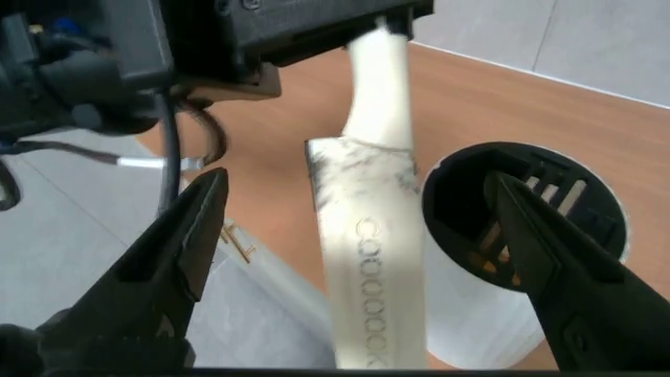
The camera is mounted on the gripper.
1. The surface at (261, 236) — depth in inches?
21 inches.
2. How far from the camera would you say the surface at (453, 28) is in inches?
29 inches.
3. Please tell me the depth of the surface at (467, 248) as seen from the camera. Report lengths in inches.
10 inches.
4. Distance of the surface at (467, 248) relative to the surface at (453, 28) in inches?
25 inches.
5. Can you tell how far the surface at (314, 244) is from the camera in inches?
20 inches.
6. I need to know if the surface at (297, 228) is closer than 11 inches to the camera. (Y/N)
N.
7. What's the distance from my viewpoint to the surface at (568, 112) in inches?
23 inches.
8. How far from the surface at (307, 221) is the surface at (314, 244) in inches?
2 inches.
